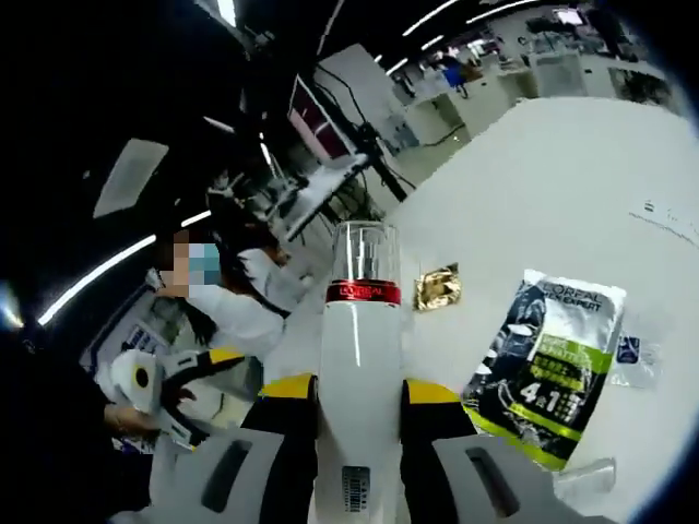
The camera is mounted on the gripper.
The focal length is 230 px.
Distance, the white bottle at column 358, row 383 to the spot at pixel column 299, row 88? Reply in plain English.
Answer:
The actual distance between the white bottle at column 358, row 383 and the spot at pixel column 299, row 88 is close to 56.5cm.
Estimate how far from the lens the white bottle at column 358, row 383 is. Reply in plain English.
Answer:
The white bottle at column 358, row 383 is at a depth of 8.8cm.
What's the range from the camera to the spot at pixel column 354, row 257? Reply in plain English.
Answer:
The camera is separated from the spot at pixel column 354, row 257 by 11.3cm.
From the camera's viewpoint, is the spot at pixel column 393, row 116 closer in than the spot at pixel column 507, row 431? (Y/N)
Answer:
N
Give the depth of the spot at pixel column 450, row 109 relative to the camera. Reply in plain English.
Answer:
Seen from the camera, the spot at pixel column 450, row 109 lies at a depth of 269.9cm.
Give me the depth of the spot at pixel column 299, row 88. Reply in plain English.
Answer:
Looking through the camera, the spot at pixel column 299, row 88 is about 38.4cm away.
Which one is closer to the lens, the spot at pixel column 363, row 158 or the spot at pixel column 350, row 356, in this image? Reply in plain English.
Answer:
Comparing the spot at pixel column 363, row 158 and the spot at pixel column 350, row 356, the smaller distance from the camera belongs to the spot at pixel column 350, row 356.
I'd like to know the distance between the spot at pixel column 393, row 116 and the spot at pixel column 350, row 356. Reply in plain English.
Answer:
distance from the spot at pixel column 393, row 116 to the spot at pixel column 350, row 356 is roughly 430.0cm
